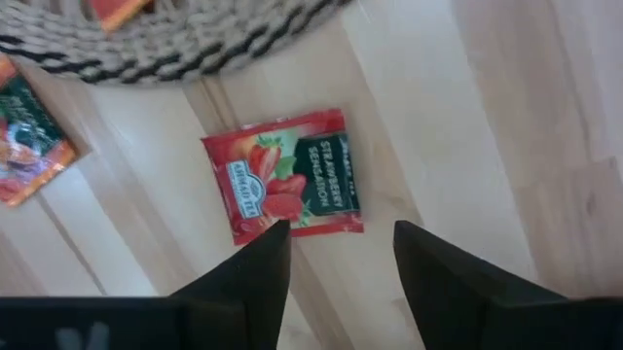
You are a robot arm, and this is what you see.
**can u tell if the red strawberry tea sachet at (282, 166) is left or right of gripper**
left

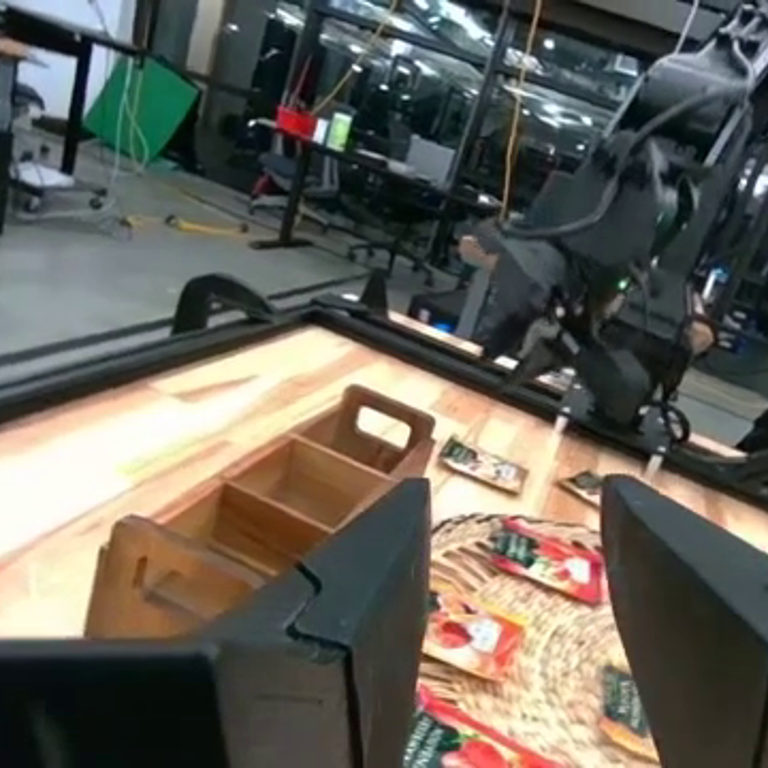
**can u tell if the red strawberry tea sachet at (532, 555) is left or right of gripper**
right

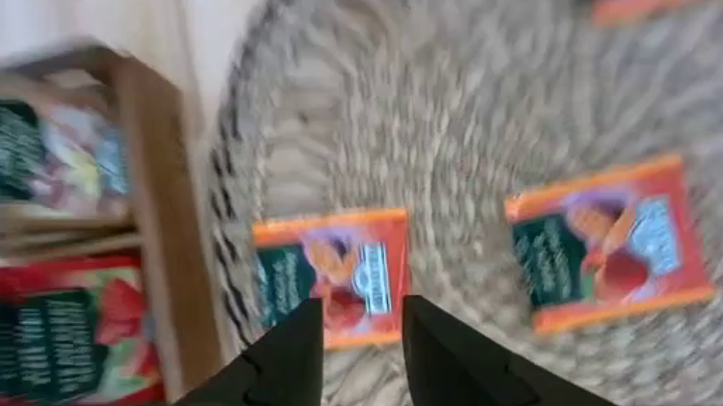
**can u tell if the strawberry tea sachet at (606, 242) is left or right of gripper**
right

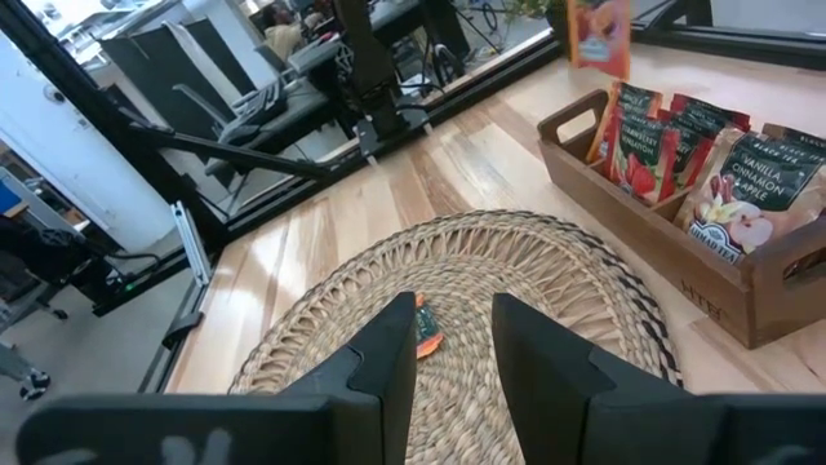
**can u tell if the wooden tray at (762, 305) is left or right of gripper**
right

